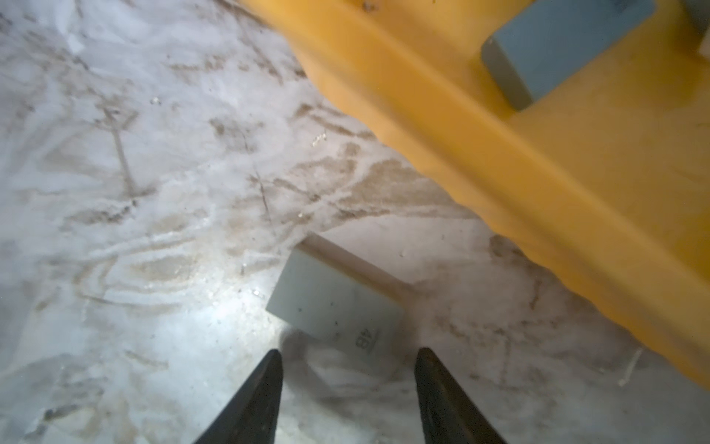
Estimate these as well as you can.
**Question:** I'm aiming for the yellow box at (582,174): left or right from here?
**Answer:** right

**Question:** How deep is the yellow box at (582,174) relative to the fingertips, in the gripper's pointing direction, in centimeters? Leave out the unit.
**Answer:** 2.3

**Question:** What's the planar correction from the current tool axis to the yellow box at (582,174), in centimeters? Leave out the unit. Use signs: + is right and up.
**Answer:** 8.1, 6.2

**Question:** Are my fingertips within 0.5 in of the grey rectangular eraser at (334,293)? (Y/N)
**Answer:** N

